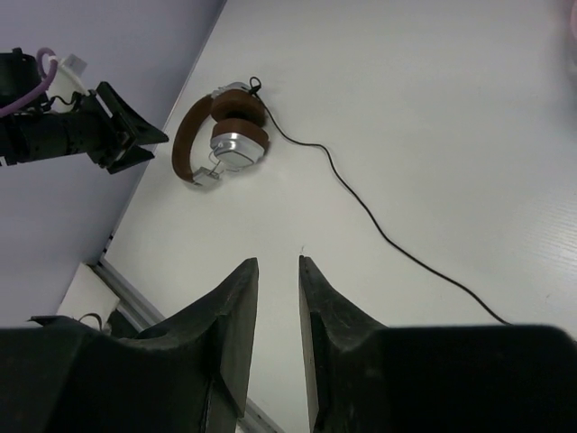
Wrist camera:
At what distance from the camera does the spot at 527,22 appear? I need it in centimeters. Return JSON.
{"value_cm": 36.1}

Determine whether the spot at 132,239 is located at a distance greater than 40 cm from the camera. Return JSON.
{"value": true}

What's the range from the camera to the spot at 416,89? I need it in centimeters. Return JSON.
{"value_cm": 41.2}

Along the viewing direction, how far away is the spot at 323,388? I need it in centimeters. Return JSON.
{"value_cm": 6.2}

